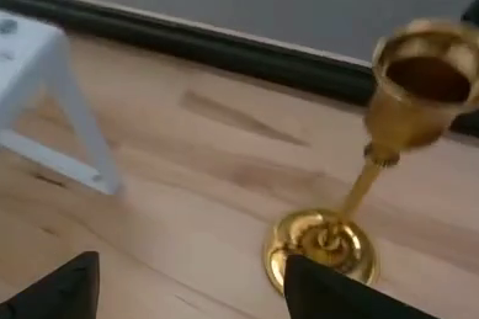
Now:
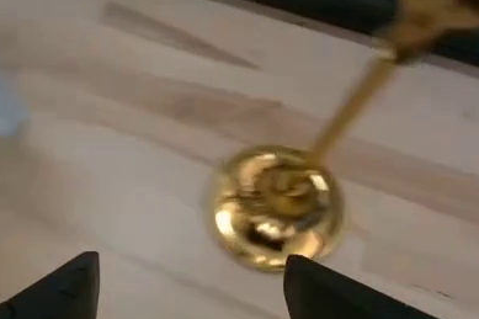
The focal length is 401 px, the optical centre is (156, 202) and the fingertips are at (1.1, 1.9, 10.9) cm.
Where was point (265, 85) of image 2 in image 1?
[311, 159]
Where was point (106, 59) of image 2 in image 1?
[184, 136]
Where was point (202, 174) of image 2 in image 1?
[259, 229]
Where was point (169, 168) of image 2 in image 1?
[232, 223]
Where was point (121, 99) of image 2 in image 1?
[195, 168]
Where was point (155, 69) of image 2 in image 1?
[222, 145]
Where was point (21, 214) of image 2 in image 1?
[118, 255]
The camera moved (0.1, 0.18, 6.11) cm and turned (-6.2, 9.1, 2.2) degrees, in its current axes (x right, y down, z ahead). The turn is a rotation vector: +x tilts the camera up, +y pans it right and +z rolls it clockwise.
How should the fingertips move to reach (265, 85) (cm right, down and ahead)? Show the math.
Match in image 1: (311, 159)
Lens distortion: small
Without the rotation = (311, 159) rotated by (6.2, -9.1, -2.2) degrees = (241, 113)
Shift in y = 113 - 85 = 28 px
Pixels from centre = 113 - 202 = -89 px
Depth = (focal length * move down - pixels from centre * move ahead) / shift = (401 * 0.18 - (-89) * 6.11) / 28 = (72.18 - (-543.79)) / 28 = 615.97 / 28 = 22.0 cm
Right of the camera = (x - centre x) * depth / focal length = (265 - 156) * 22.0 / 401 = 6.0 cm
Down from the camera = (y - centre y) * depth / focal length = (85 - 202) * 22.0 / 401 = -6.4 cm
Offset = (right, down, depth) - fingertips = (6.0, -6.4, 22.0) - (1.1, 1.9, 10.9) = (4.9, -8.3, 11.1) cm
Between the fingers? no
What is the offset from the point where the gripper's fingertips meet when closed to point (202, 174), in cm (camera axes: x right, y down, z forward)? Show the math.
Match in image 1: (259, 229)
Lens distortion: small, but the parallax is too slight for a reliable depth
Estimated depth ≈ 20.5 cm
Right of the camera = (x - centre x) * depth / focal length = (202 - 156) * 20.5 / 401 = 2.4 cm
Down from the camera = (y - centre y) * depth / focal length = (174 - 202) * 20.5 / 401 = -1.4 cm
Offset = (right, down, depth) - fingertips = (2.4, -1.4, 20.5) - (1.1, 1.9, 10.9) = (1.3, -3.3, 9.6) cm
Between the fingers? no
